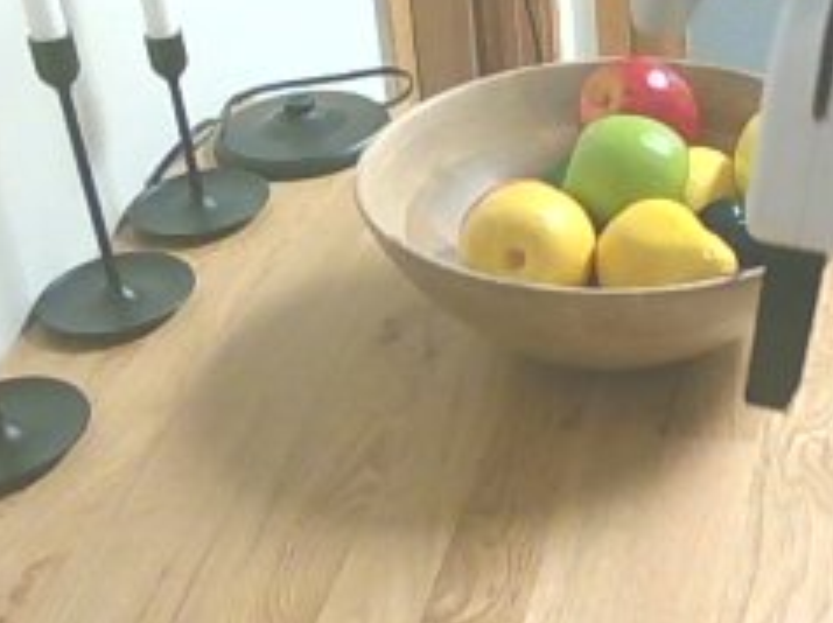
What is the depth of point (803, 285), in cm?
48.7
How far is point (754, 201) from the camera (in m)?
0.43
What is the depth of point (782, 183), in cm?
42.3
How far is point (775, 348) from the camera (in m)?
0.51
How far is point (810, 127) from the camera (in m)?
0.41
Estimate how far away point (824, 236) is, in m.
0.43
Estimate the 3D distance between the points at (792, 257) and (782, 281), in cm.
1.2
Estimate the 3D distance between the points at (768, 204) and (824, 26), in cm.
6.2
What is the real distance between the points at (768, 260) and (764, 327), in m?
0.03
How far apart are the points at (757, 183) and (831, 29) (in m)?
0.06
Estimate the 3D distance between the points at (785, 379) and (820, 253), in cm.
6.5
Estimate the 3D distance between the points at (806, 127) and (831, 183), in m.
0.02
